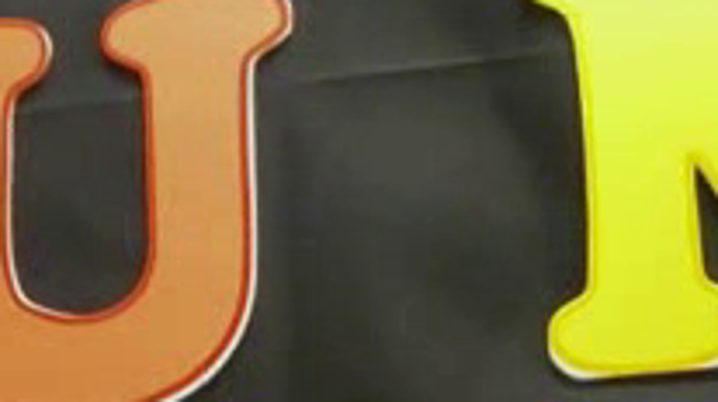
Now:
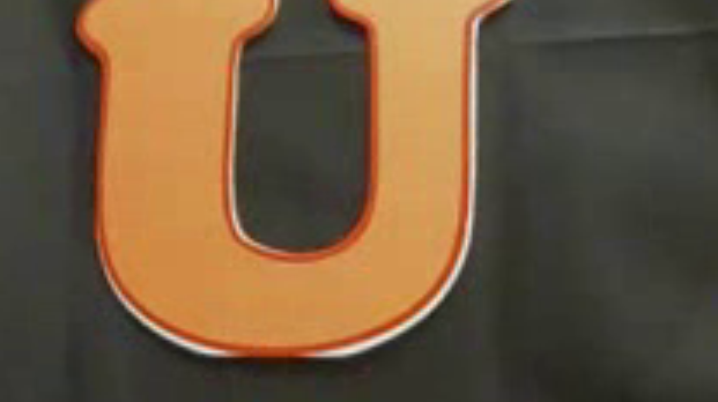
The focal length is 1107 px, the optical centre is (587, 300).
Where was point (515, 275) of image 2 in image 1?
[304, 326]
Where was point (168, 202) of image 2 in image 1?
out of view
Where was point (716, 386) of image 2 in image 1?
out of view
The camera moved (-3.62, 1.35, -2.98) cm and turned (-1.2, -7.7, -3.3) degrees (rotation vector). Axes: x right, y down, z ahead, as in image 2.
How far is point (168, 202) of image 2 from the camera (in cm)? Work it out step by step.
Same point in image 1: out of view, so can't triangulate
Estimated depth ≈ 68.4 cm
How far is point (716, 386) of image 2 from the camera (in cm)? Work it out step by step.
Same point in image 1: out of view, so can't triangulate
Estimated depth ≈ 63.4 cm
